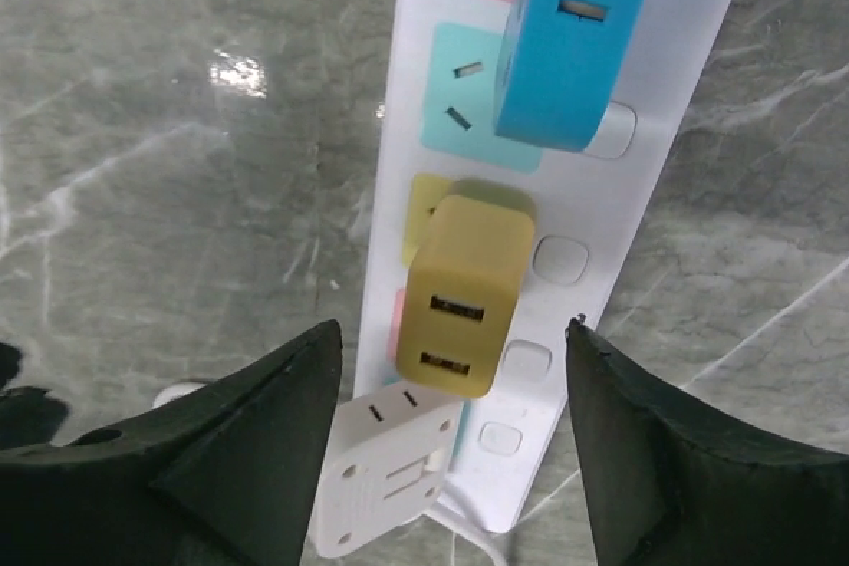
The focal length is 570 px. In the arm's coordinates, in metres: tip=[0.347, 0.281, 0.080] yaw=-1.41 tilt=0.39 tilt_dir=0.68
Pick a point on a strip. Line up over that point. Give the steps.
Strip: pixel (641, 183)
Spot straight below the gripper: (450, 336)
Offset right in the image ~ 0.046 m
Offset up in the image ~ 0.033 m
Image right, in the arm's axes = (cos(yaw), sin(yaw)) = (cos(-1.41), sin(-1.41)) = (0.160, -0.987)
Image up, in the arm's axes = (-sin(yaw), cos(yaw)) = (0.987, 0.160)
Move = offset right * image right + offset up * image up = 0.046 * (0.160, -0.987) + 0.033 * (0.987, 0.160) = (0.040, -0.040) m
Target = tip + move = (0.347, 0.281) + (0.040, -0.040) = (0.387, 0.241) m
Distance to move = sqrt(0.040**2 + (-0.040)**2) = 0.057 m
Lined up already (within 0.02 m)? 0.057 >= 0.02, so no
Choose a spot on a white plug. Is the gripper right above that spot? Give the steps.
White plug: pixel (381, 476)
Spot straight below the gripper: (450, 336)
Offset right in the image ~ -0.024 m
Offset up in the image ~ -0.061 m
Image right, in the arm's axes = (cos(yaw), sin(yaw)) = (cos(-1.41), sin(-1.41)) = (0.160, -0.987)
Image up, in the arm's axes = (-sin(yaw), cos(yaw)) = (0.987, 0.160)
Move = offset right * image right + offset up * image up = -0.024 * (0.160, -0.987) + (-0.061) * (0.987, 0.160) = (-0.064, 0.014) m
Target = tip + move = (0.347, 0.281) + (-0.064, 0.014) = (0.283, 0.295) m
Distance to move = sqrt((-0.064)**2 + 0.014**2) = 0.066 m
Lined up (within 0.02 m)? 0.066 >= 0.02, so no
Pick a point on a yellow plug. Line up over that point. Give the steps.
Yellow plug: pixel (460, 298)
Spot straight below the gripper: (450, 336)
Offset right in the image ~ 0.005 m
Offset up in the image ~ 0.020 m
Image right, in the arm's axes = (cos(yaw), sin(yaw)) = (cos(-1.41), sin(-1.41)) = (0.160, -0.987)
Image up, in the arm's axes = (-sin(yaw), cos(yaw)) = (0.987, 0.160)
Move = offset right * image right + offset up * image up = 0.005 * (0.160, -0.987) + 0.020 * (0.987, 0.160) = (0.021, -0.002) m
Target = tip + move = (0.347, 0.281) + (0.021, -0.002) = (0.368, 0.279) m
Distance to move = sqrt(0.021**2 + (-0.002)**2) = 0.021 m
Lined up already (within 0.02 m)? 0.021 >= 0.02, so no
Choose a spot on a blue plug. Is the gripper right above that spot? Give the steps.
Blue plug: pixel (581, 25)
Spot straight below the gripper: (450, 336)
Offset right in the image ~ 0.028 m
Offset up in the image ~ 0.081 m
Image right, in the arm's axes = (cos(yaw), sin(yaw)) = (cos(-1.41), sin(-1.41)) = (0.160, -0.987)
Image up, in the arm's axes = (-sin(yaw), cos(yaw)) = (0.987, 0.160)
Move = offset right * image right + offset up * image up = 0.028 * (0.160, -0.987) + 0.081 * (0.987, 0.160) = (0.084, -0.015) m
Target = tip + move = (0.347, 0.281) + (0.084, -0.015) = (0.431, 0.266) m
Distance to move = sqrt(0.084**2 + (-0.015)**2) = 0.085 m
Lined up (within 0.02 m)? 0.085 >= 0.02, so no
